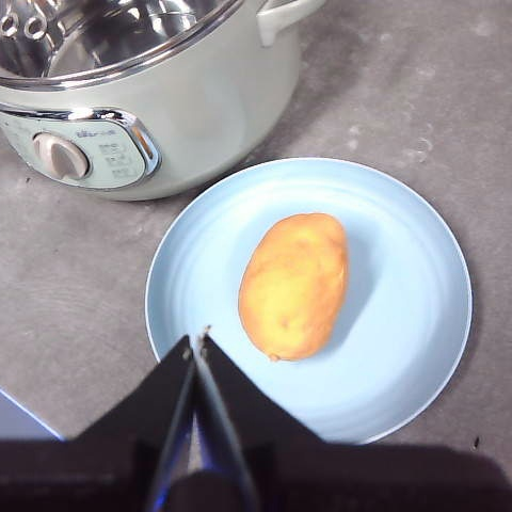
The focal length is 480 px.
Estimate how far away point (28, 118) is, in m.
0.313
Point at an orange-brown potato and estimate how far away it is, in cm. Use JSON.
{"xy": [292, 287], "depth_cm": 26.8}
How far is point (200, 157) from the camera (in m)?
0.339
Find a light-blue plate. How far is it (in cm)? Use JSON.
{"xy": [393, 352], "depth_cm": 29.2}
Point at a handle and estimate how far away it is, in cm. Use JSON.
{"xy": [274, 24], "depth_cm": 29.4}
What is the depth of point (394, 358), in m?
0.291
